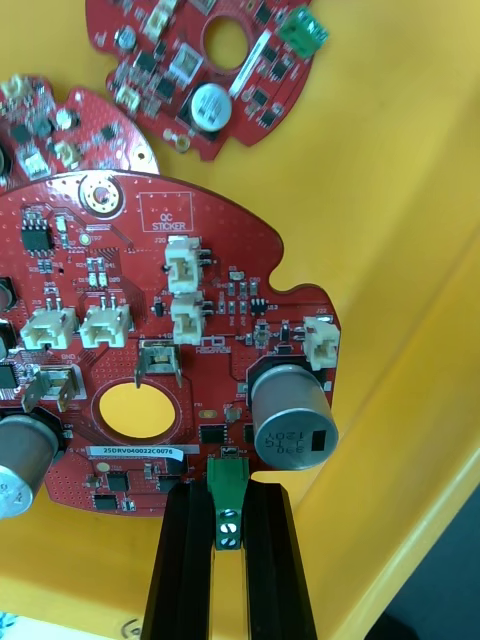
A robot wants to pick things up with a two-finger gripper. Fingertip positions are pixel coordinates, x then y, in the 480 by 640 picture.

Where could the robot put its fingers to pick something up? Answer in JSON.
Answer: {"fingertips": [[186, 57], [218, 156]]}

